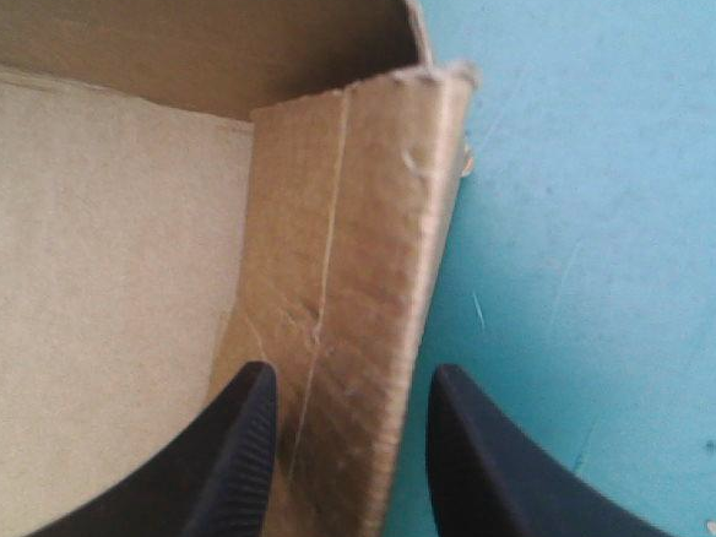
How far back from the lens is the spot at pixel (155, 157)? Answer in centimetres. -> Close to 21.2 centimetres.
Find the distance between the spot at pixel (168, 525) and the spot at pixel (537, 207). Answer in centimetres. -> Best guess: 15.8 centimetres.
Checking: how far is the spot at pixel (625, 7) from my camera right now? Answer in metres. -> It's about 0.190 metres away.
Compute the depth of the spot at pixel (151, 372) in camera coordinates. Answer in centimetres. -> That's 21.1 centimetres.
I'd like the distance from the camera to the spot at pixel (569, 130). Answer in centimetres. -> About 19.4 centimetres.
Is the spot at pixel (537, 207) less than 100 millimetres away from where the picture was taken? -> Nope.
